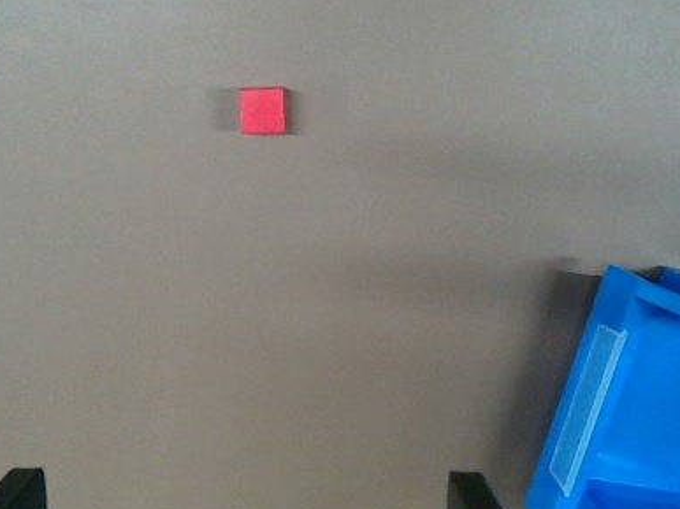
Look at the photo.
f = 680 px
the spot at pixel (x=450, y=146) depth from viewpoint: 57.4 cm
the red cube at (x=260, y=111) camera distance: 53.7 cm
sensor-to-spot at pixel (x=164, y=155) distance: 56.2 cm
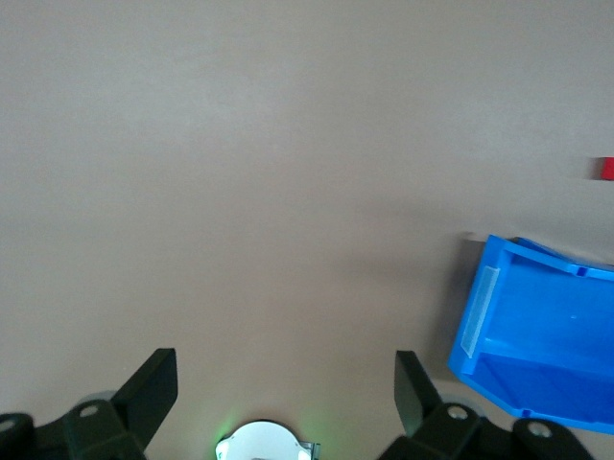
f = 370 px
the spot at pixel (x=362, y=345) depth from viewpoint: 67.4 cm
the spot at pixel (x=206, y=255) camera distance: 64.7 cm
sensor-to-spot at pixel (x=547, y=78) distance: 56.0 cm
